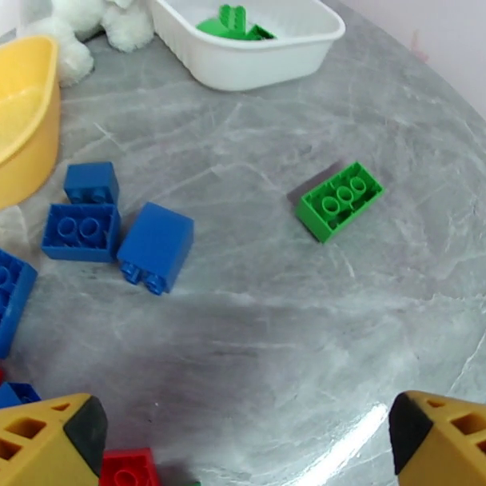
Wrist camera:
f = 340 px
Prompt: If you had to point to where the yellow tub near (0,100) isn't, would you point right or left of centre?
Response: right

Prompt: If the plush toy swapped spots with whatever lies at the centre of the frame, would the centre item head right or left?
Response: left

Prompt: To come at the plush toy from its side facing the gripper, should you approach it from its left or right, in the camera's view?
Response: right

